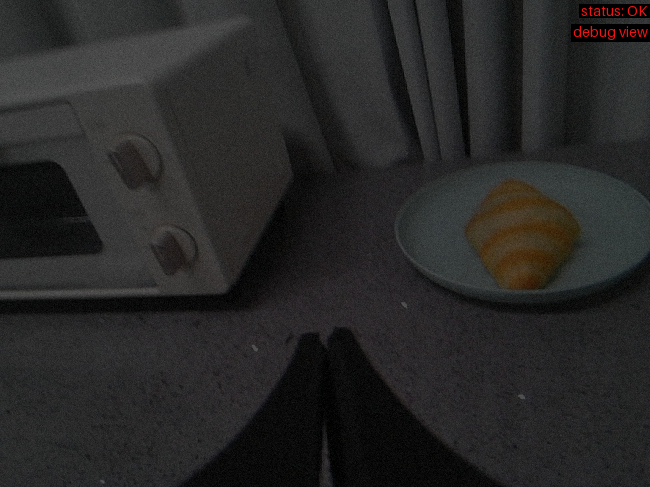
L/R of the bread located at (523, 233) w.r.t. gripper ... right
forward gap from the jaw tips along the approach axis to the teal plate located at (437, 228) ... 33.9 cm
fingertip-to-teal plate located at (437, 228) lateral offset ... 10.6 cm to the right
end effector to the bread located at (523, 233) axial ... 24.4 cm
